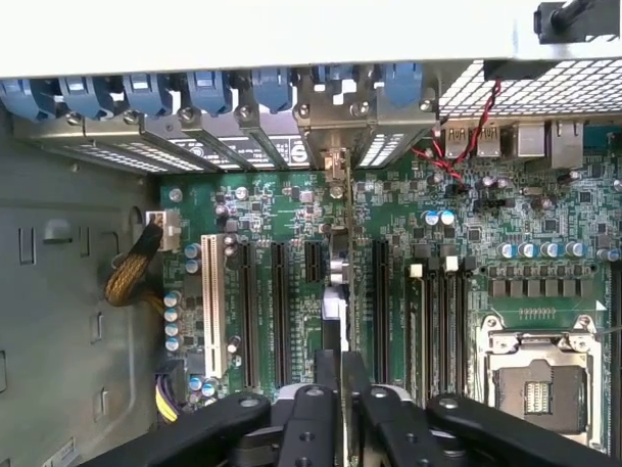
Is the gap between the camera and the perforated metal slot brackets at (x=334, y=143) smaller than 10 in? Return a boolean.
true

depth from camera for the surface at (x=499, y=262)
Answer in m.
Its depth is about 0.243 m.

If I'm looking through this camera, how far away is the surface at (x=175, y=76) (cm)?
13.1 cm or so.

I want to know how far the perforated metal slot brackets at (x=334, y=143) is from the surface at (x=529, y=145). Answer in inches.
My estimate is 4.6 in.

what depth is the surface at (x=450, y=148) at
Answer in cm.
I'd say 22.6 cm.

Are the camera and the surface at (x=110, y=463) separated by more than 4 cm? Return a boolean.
true

